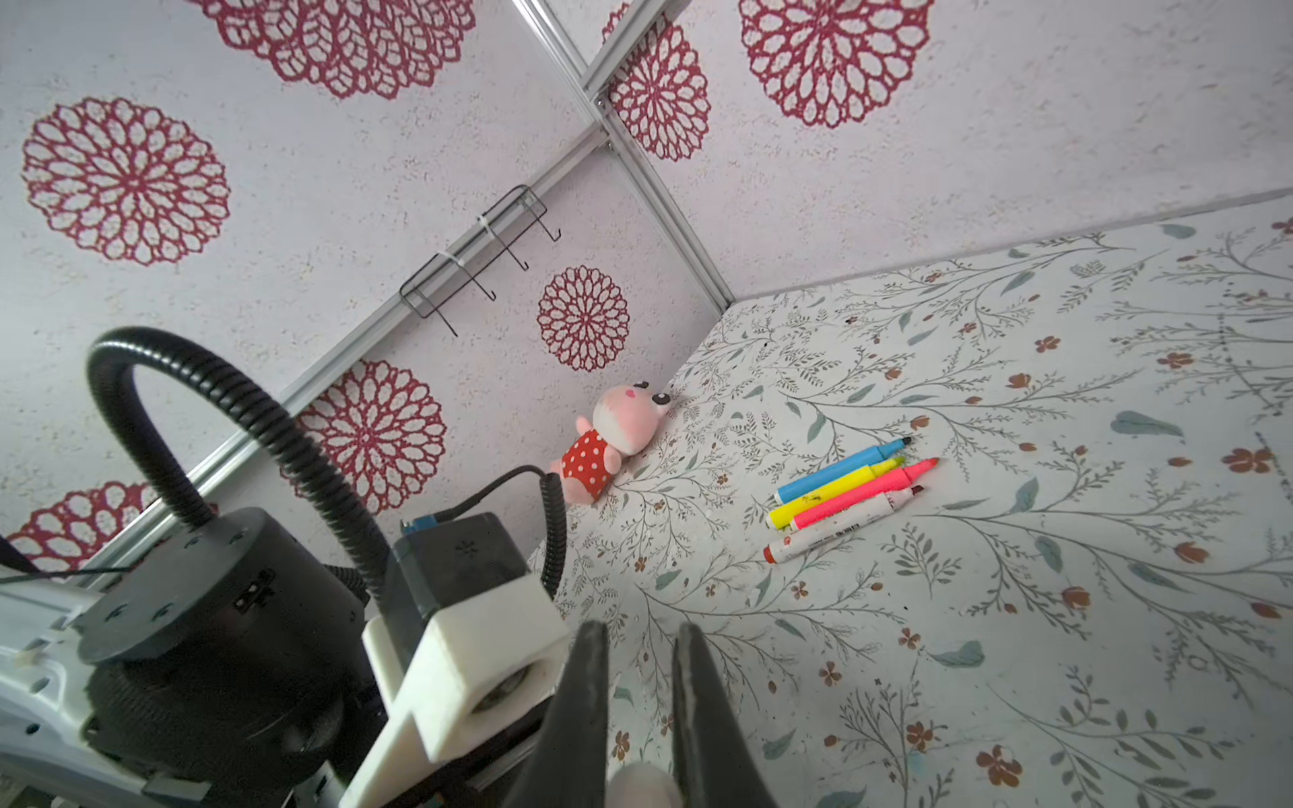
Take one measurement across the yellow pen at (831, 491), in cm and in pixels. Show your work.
True size ≈ 12.1 cm
Edges: (769, 523), (902, 457)
Size in the image = √((902 − 769)² + (523 − 457)²) = 148 px
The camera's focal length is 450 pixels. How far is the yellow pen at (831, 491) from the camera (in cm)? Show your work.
Distance from the camera = focal length × true size / size in the image = 450 × 12.1 / 148 = 36.8 cm
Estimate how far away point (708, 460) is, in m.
0.552
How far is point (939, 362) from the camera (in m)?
0.422
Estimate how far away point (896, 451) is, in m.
0.380
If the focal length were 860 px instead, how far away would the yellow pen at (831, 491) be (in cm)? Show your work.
Distance from the camera = focal length × true size / size in the image = 860 × 12.1 / 148 = 70.3 cm
